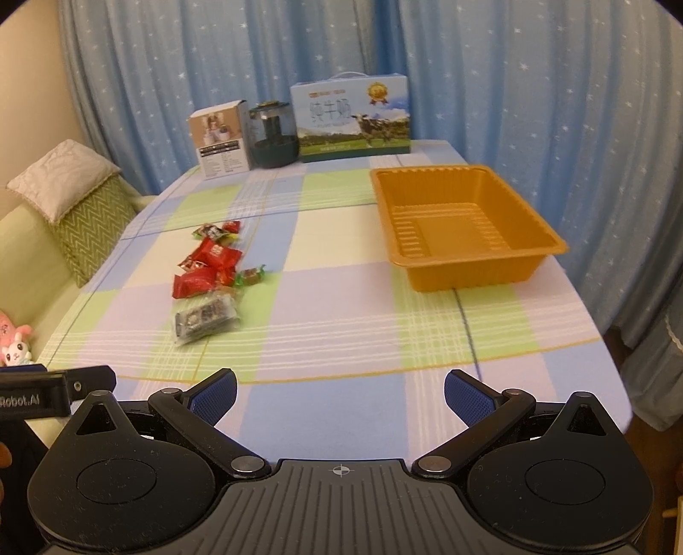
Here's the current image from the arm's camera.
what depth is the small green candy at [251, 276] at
About 414 millimeters.
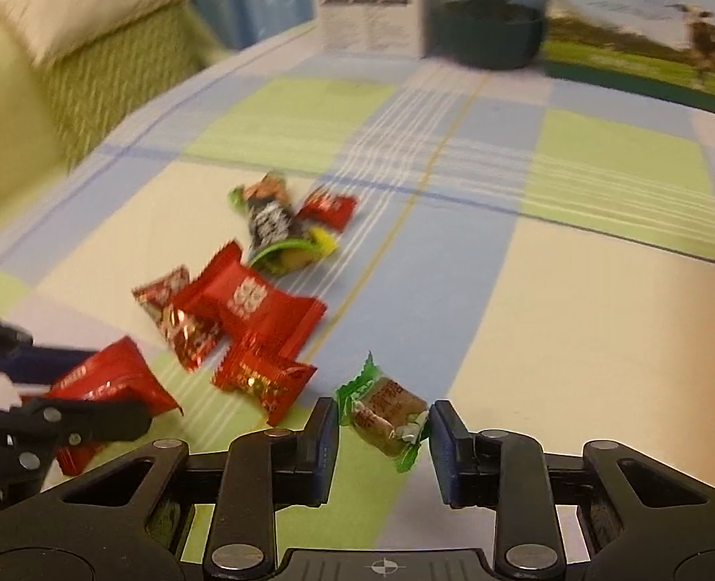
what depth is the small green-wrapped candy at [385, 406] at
About 142 millimeters.
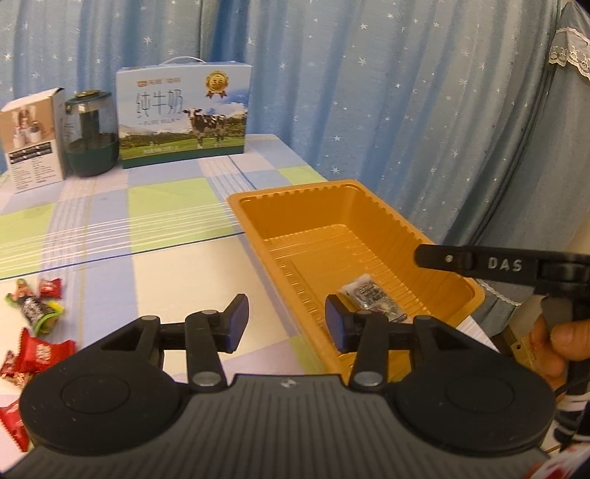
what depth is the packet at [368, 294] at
About 297 millimeters.
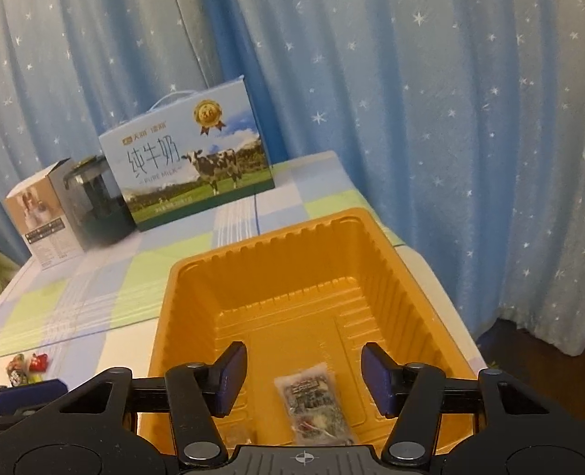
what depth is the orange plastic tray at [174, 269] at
About 358 millimeters.
